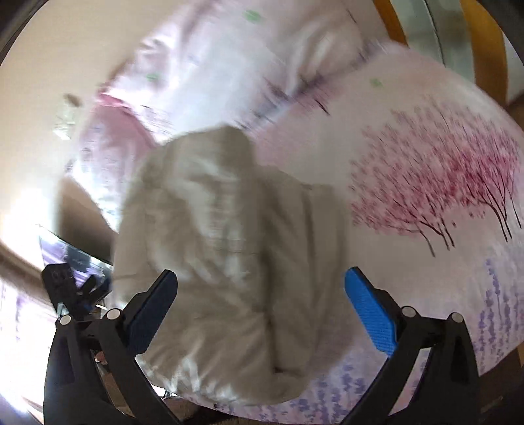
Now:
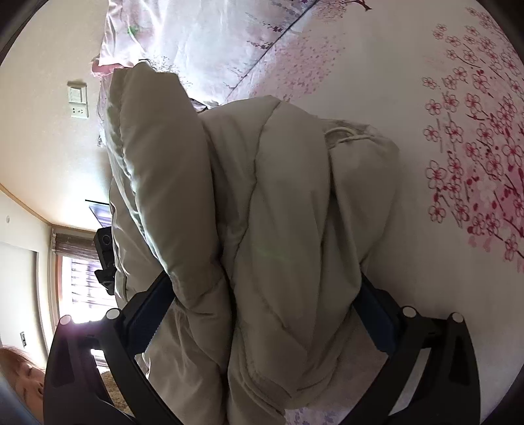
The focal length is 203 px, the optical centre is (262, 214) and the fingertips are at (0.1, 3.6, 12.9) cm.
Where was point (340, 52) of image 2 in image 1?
[302, 142]
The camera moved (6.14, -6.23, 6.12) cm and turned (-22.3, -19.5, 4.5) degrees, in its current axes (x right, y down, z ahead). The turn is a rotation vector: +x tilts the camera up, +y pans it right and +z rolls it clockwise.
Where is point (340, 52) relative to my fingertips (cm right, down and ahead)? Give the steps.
In image 1: (302, 142)
Lens distortion: too large to triangulate
Estimated depth ≈ 12.5 cm
Right of the camera ≈ 6.8 cm
Down from the camera ≈ -14.3 cm
From the fingertips = (right, down, depth) − fingertips = (6.8, -14.3, 12.5) − (0.1, 3.6, 12.9) = (6.7, -17.9, -0.4) cm
If I closed now, would that point be between the fingertips? no
